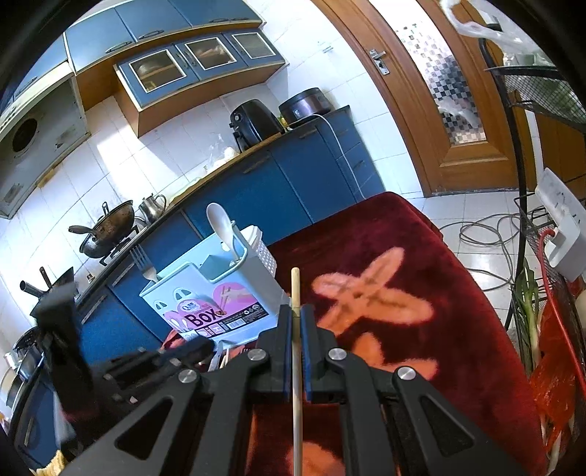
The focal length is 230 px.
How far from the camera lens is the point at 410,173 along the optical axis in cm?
131.5

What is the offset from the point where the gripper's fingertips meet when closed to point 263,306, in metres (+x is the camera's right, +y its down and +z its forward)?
(-0.038, 0.028, 0.142)

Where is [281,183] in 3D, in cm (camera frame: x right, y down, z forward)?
(-5.7, -31.5, 97.0)

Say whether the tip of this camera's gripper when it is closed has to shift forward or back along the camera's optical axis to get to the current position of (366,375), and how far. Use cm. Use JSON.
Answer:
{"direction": "back", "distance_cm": 6.4}

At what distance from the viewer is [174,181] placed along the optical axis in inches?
44.12

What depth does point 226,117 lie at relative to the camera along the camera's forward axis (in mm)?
1274

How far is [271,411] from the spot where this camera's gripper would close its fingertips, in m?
0.12

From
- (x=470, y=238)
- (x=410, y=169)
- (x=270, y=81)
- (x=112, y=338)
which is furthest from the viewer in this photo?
(x=270, y=81)

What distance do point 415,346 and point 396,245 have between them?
16.4cm

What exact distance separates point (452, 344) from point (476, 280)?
0.84m

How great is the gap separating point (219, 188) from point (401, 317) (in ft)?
2.56

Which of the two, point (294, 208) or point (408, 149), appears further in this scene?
point (408, 149)

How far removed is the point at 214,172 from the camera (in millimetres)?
758

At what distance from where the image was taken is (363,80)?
1.03 m

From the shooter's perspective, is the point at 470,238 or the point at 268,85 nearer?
the point at 470,238

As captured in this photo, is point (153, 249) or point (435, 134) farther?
point (435, 134)

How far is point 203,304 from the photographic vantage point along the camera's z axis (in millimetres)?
263

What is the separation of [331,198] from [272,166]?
389 millimetres

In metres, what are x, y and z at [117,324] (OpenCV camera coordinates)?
(-0.603, 0.240, 0.565)

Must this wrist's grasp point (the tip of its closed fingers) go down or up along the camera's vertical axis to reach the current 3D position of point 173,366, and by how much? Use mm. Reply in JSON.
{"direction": "down", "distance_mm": 56}

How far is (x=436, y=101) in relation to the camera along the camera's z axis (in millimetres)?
866

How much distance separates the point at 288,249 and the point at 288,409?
338 mm

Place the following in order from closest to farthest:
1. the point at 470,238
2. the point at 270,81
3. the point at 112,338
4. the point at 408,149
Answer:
the point at 112,338 → the point at 470,238 → the point at 408,149 → the point at 270,81

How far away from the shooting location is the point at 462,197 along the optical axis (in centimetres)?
109.7

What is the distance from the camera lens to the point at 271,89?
4.796 ft

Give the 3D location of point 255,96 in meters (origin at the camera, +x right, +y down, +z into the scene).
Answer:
(-0.290, -1.206, 1.393)

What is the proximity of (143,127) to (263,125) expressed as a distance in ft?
2.26
